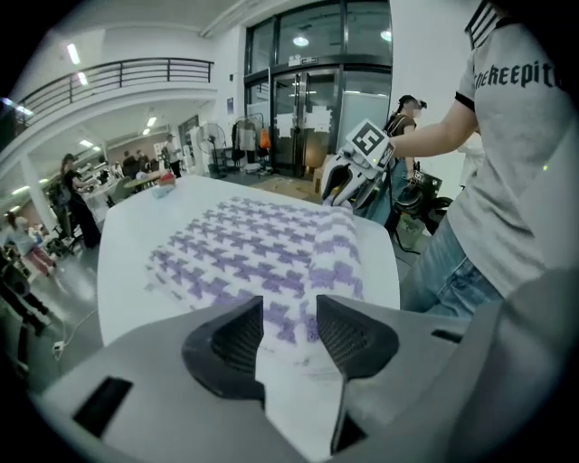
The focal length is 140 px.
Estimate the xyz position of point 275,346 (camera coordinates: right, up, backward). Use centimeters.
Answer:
(-2.0, -13.7, -13.3)

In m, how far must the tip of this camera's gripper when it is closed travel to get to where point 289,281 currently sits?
0.101

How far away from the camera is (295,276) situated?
0.215 m

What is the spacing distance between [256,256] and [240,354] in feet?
0.590

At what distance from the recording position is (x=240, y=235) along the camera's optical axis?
0.945 feet

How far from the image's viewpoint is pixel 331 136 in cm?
372.8

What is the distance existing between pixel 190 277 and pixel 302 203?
357 mm

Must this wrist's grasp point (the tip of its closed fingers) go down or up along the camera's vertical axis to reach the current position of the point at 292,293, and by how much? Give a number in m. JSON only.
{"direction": "down", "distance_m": 0.039}

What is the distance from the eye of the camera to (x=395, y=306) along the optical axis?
6.82 inches

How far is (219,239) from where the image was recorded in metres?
0.275

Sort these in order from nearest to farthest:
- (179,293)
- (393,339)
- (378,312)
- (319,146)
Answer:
(393,339)
(378,312)
(179,293)
(319,146)

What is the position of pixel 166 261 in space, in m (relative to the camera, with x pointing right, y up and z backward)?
(-0.250, -0.061, -0.212)

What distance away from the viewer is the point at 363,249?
0.279 m

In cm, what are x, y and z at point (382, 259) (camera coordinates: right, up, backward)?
(18.7, -5.9, -25.5)

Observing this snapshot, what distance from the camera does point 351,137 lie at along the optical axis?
245 mm

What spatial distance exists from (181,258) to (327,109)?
200.65 inches

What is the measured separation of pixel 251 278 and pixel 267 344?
101 mm

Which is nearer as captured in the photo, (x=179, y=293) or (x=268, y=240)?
(x=179, y=293)

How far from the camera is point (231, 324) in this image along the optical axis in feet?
0.218

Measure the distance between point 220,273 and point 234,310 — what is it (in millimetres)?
155

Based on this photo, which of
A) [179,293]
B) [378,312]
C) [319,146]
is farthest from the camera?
[319,146]

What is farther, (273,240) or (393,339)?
(273,240)

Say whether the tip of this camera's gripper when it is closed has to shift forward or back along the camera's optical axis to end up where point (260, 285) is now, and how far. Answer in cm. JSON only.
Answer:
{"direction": "forward", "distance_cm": 8.8}

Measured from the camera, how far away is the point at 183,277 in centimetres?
19.3

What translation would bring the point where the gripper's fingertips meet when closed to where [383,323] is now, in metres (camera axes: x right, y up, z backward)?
(0.034, 0.011, 0.060)

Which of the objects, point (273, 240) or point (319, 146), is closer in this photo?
point (273, 240)

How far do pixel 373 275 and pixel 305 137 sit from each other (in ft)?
16.852
